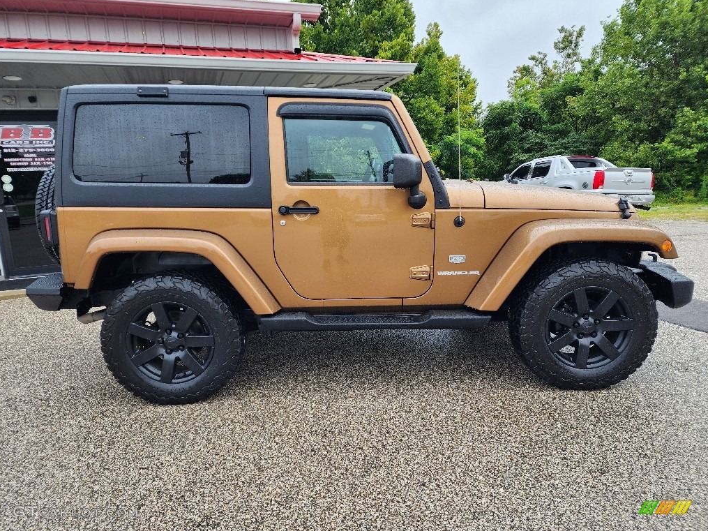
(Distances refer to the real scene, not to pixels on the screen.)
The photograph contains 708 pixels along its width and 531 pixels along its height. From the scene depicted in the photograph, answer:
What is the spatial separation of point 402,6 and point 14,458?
22.7m

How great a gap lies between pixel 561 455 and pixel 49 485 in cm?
257

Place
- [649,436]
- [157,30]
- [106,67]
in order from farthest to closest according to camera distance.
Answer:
[157,30], [106,67], [649,436]

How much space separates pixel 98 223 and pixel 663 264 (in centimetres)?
388

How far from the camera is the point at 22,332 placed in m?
4.44

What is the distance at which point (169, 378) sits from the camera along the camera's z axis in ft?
9.01

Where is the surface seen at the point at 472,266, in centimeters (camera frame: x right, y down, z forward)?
(81, 0, 287)

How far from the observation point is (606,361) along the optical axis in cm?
285

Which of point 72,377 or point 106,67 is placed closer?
point 72,377

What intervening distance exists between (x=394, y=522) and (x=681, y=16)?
26148 mm

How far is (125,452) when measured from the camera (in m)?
2.30

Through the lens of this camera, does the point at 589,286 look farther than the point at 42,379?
No

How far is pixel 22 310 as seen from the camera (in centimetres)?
532

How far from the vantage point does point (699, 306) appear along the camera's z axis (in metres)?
4.67

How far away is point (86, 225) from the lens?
260 centimetres

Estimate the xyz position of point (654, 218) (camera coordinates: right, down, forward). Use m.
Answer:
(9.45, -1.49, 13.26)

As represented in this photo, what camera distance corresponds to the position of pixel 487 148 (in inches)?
886

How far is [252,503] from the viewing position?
1906 millimetres

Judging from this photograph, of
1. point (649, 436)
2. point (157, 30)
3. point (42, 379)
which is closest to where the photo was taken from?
point (649, 436)

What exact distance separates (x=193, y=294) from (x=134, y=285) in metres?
0.40

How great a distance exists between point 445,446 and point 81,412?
90.7 inches

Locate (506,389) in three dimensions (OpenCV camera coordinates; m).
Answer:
(1.06, 0.86, 2.94)

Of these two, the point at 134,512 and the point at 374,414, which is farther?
the point at 374,414
